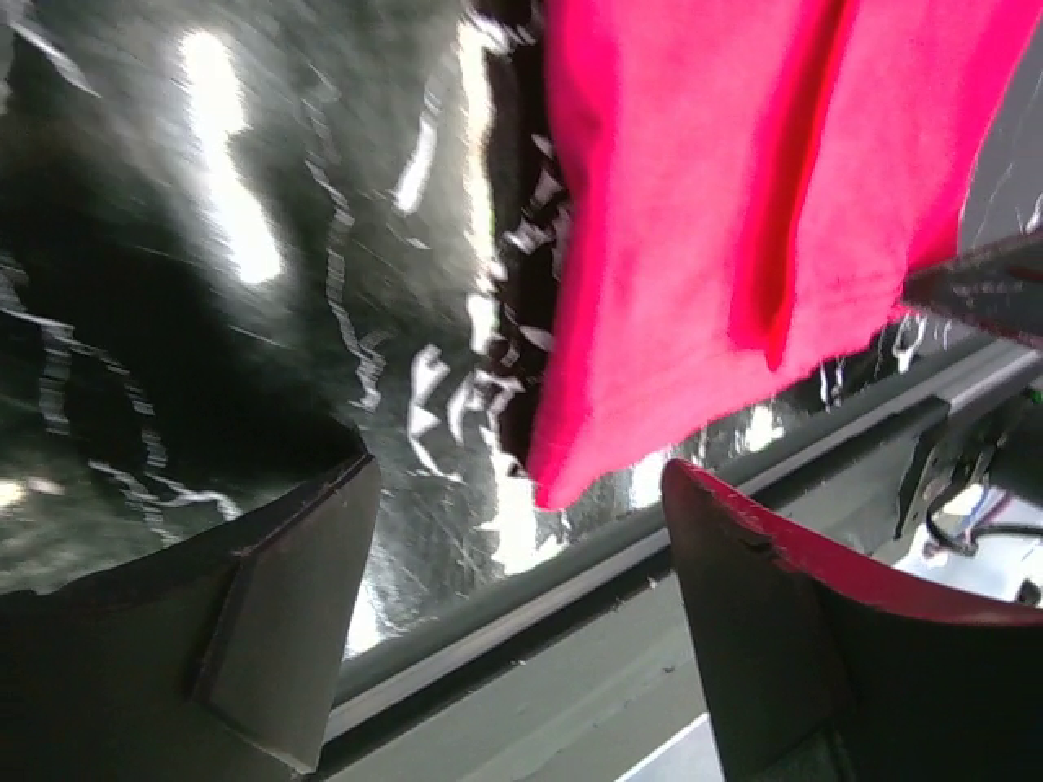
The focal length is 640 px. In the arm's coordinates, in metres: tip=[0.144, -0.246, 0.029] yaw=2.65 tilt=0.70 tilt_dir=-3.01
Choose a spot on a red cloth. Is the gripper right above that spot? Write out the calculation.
Red cloth: pixel (766, 153)
Spot straight below the gripper: (467, 437)
Gap right in the image: about 0.095 m
Gap up in the image: about 0.066 m
Image right, in the arm's axes = (cos(yaw), sin(yaw)) = (cos(2.65), sin(2.65)) = (-0.882, 0.472)
Image up, in the arm's axes = (-sin(yaw), cos(yaw)) = (-0.472, -0.882)
Move = gap right * image right + gap up * image up = 0.095 * (-0.882, 0.472) + 0.066 * (-0.472, -0.882) = (-0.115, -0.013) m
New position = tip + move = (0.144, -0.246) + (-0.115, -0.013) = (0.029, -0.259) m
Length of the move = sqrt((-0.115)^2 + (-0.013)^2) = 0.116 m
Lined up (within 0.02 m)? 0.116 >= 0.02, so no
